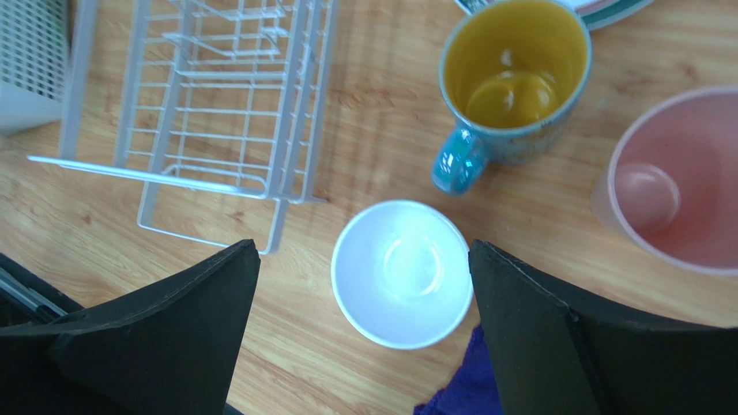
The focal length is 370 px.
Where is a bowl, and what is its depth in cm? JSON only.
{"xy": [400, 278], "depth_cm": 34.3}
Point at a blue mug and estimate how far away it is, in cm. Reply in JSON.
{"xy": [516, 58], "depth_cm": 29.0}
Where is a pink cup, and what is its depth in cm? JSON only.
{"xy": [665, 195], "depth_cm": 27.8}
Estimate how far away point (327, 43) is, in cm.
38.5
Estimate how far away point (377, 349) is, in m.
0.36
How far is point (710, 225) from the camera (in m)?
0.23
